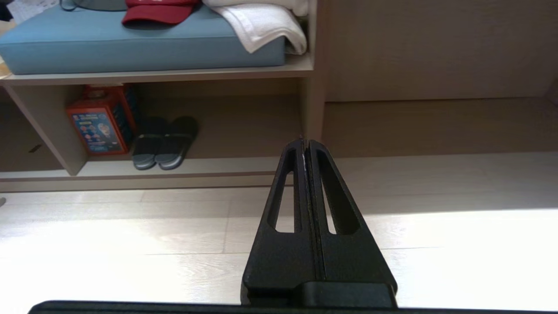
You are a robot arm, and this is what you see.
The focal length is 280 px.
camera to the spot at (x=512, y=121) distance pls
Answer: It's about 1.178m away.
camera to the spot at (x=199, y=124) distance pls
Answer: It's about 1.141m away.
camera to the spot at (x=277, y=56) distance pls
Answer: It's about 0.718m away.
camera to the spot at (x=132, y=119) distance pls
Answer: It's about 1.059m away.
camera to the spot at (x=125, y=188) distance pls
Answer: It's about 0.991m away.
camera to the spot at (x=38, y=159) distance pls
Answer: It's about 1.013m away.
